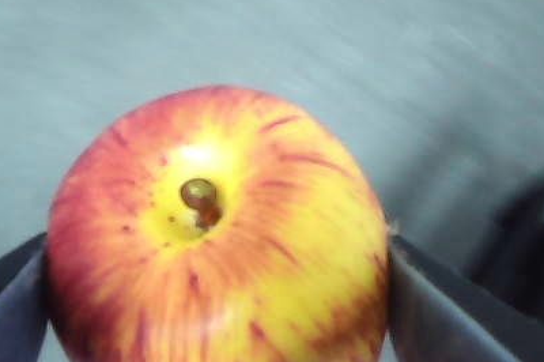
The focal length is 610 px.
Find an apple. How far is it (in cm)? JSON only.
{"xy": [218, 263], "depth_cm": 10.3}
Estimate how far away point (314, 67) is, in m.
0.451
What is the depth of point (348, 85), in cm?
44.6
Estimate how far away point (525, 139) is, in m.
0.432
